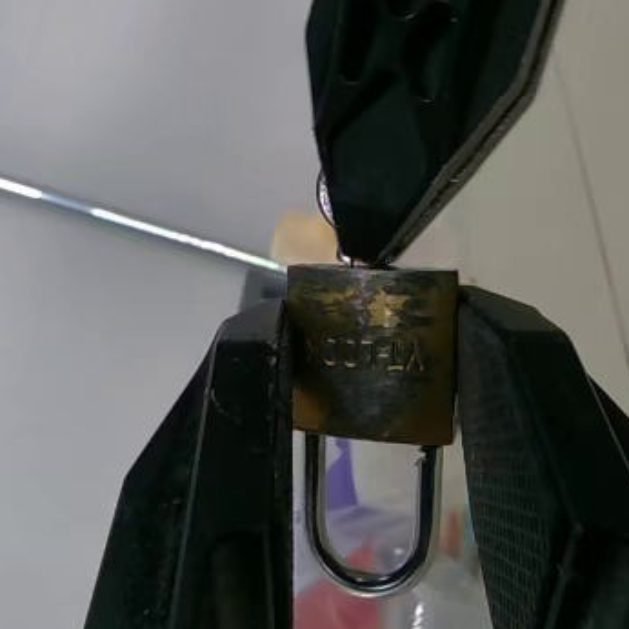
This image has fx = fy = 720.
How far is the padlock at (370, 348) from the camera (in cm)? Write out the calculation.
Actual size ≈ 2.4 cm
Opposite edges: (369, 439), (372, 270)
Size in pixels = √((372 − 369)² + (439 − 270)²) = 169 px
Depth = focal length × actual size / size in pixels = 720 × 2.4 / 169 = 10.2 cm
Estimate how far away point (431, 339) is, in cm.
9.6
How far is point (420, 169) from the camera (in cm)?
9.3
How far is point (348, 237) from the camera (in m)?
0.101
